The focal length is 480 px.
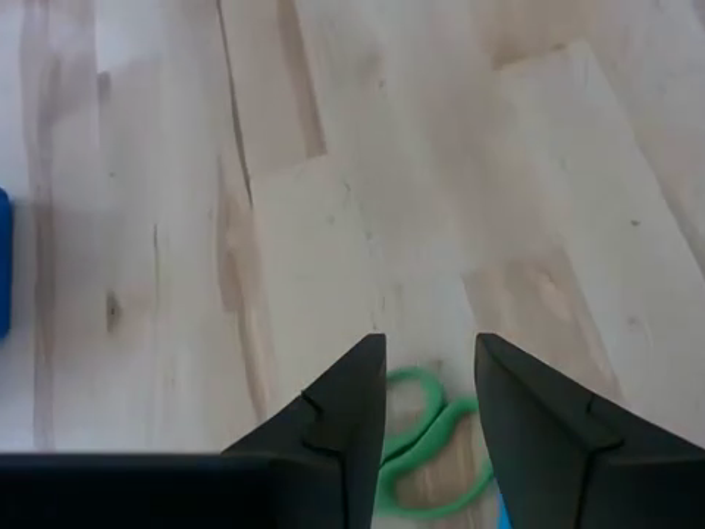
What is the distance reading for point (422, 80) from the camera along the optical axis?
23.2 centimetres

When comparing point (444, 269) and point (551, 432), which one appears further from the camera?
point (444, 269)

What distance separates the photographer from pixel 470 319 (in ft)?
0.631

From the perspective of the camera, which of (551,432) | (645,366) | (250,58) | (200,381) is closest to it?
(551,432)

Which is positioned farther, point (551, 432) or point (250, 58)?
point (250, 58)

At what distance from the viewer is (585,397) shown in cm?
7.1

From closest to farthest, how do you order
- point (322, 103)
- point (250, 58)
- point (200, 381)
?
point (200, 381)
point (322, 103)
point (250, 58)

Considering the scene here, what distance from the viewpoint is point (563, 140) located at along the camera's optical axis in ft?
0.661

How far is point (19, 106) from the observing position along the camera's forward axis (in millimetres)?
318

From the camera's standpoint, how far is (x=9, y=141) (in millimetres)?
311

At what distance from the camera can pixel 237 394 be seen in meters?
0.215

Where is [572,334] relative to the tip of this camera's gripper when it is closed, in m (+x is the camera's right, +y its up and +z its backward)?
(0.067, -0.007, -0.070)

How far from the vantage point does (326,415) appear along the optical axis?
0.067 m

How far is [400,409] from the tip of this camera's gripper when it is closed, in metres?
0.091

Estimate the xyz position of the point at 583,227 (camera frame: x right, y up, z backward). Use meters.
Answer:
(0.095, 0.015, -0.188)

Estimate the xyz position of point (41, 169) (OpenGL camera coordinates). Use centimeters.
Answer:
(-18.3, 5.6, -29.5)

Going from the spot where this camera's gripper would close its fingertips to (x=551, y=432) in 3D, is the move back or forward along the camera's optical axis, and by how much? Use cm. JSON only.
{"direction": "back", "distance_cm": 4.3}

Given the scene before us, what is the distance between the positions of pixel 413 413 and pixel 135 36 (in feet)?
0.922

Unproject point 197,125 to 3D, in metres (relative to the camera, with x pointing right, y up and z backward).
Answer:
(-0.084, 0.076, -0.268)

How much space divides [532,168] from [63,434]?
0.826 feet

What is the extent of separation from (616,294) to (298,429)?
15.9 centimetres

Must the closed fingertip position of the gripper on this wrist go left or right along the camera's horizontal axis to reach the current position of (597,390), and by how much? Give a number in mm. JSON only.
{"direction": "right", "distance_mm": 73}

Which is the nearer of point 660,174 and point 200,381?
point 660,174

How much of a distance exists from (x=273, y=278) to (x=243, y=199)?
1.86 inches

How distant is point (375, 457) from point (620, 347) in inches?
5.19

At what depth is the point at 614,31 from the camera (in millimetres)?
208

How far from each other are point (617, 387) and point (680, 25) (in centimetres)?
16.2
